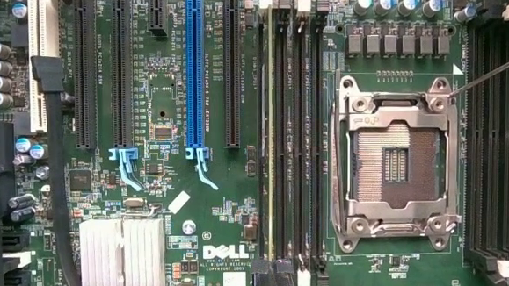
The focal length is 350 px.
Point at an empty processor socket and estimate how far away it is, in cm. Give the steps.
Location: (393, 164)
Edge pixels: (393, 93), (395, 236)
Size in pixels = sqrt((395 - 393)^2 + (236 - 93)^2) = 143 px
Actual size ≈ 8.4 cm
Distance from the camera = focal length * actual size / size in pixels = 350 * 8.4 / 143 = 20.6 cm
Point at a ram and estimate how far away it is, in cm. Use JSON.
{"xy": [271, 124], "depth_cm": 19.9}
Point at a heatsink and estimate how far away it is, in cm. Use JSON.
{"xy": [121, 255], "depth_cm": 19.3}
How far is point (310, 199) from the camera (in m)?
0.20
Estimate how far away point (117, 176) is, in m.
0.20
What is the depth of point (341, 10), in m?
0.20
